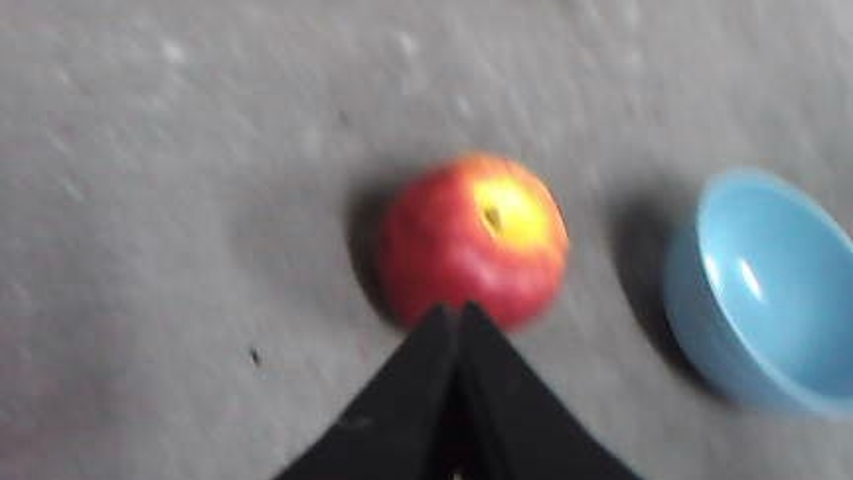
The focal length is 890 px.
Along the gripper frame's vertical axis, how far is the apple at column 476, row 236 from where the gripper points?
0.089 meters down
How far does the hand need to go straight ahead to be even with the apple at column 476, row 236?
0.191 meters
